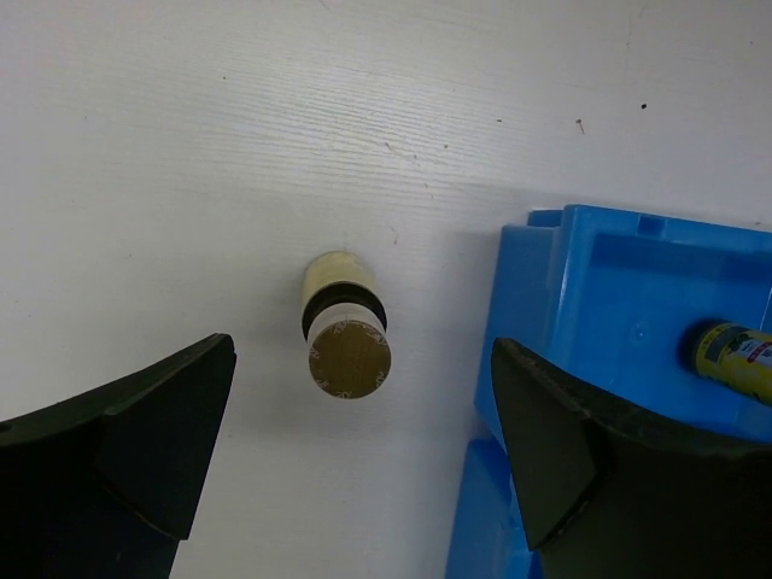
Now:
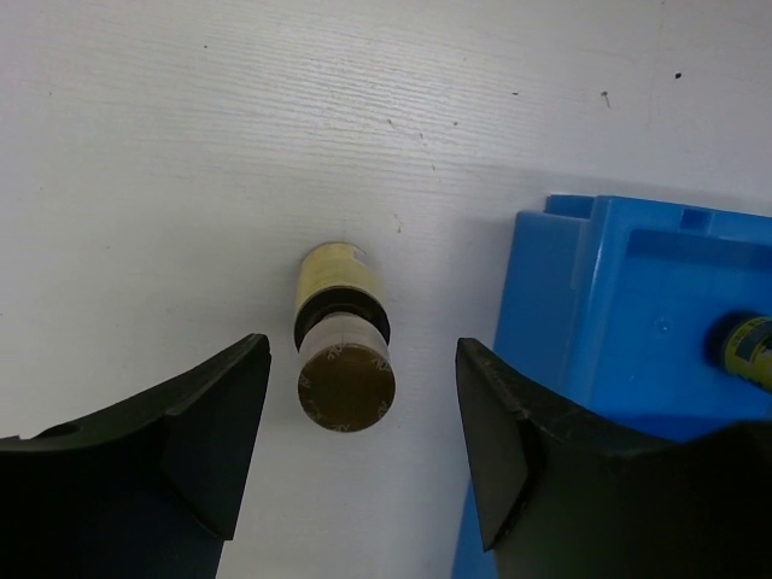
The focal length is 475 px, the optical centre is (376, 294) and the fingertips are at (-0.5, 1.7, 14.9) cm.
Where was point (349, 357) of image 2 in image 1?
[352, 333]
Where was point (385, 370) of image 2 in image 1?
[382, 344]
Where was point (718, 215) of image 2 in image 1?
[671, 221]
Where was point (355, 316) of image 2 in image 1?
[356, 304]
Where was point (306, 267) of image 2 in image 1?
[311, 272]
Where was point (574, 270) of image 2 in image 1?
[548, 276]
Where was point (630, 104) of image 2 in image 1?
[602, 130]
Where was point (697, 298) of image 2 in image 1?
[670, 306]
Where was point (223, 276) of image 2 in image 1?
[231, 287]
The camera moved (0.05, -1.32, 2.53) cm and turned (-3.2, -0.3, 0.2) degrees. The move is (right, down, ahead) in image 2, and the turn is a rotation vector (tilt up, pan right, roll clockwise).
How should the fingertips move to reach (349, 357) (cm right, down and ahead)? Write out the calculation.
Same point in image 1: (352, 333)
Lens distortion: small
With the camera's turn undone = (352, 333) rotated by (3.2, 0.3, -0.2) degrees = (355, 306)
Shift in y = 306 − 357 = -51 px
Pixels from centre = 306 − 294 = 12 px
Depth = (focal length × move down − pixels from centre × move ahead) / shift = (475 × (-1.32) − 12 × 2.53) / (-51) = (-627 − 30.36) / (-51) = -657.36 / (-51) = 12.9 cm
Right of the camera = (x − centre x) × depth / focal length = (349 − 376) × 12.9 / 475 = -0.7 cm
Down from the camera = (y − centre y) × depth / focal length = (357 − 294) × 12.9 / 475 = 1.7 cm
Offset = (right, down, depth) − fingertips = (-0.7, 1.7, 12.9) − (-0.5, 1.7, 14.9) = (-0.2, 0.0, -2.0) cm
Between the fingers? maybe
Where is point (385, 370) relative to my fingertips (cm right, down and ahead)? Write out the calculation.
Same point in image 1: (382, 344)
Lens distortion: small
With the camera's turn undone = (382, 344) rotated by (3.2, 0.3, -0.2) degrees = (385, 317)
Shift in y = 317 − 370 = -53 px
Pixels from centre = 317 − 294 = 23 px
Depth = (focal length × move down − pixels from centre × move ahead) / shift = (475 × (-1.32) − 23 × 2.53) / (-53) = (-627 − 58.19) / (-53) = -685.19 / (-53) = 12.9 cm
Right of the camera = (x − centre x) × depth / focal length = (385 − 376) × 12.9 / 475 = 0.2 cm
Down from the camera = (y − centre y) × depth / focal length = (370 − 294) × 12.9 / 475 = 2.1 cm
Offset = (right, down, depth) − fingertips = (0.2, 2.1, 12.9) − (-0.5, 1.7, 14.9) = (0.7, 0.4, -2.0) cm
Between the fingers? maybe
